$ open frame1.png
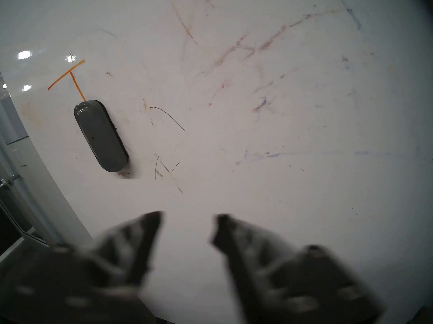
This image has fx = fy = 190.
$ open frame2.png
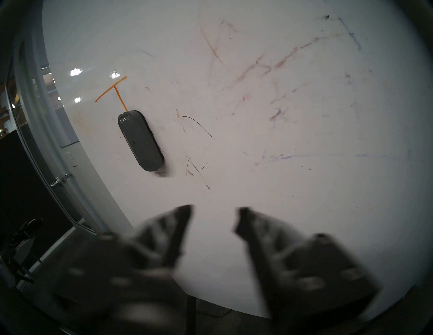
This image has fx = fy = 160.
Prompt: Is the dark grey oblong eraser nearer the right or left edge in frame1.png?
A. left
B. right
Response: A.

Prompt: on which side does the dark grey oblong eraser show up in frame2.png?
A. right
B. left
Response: B.

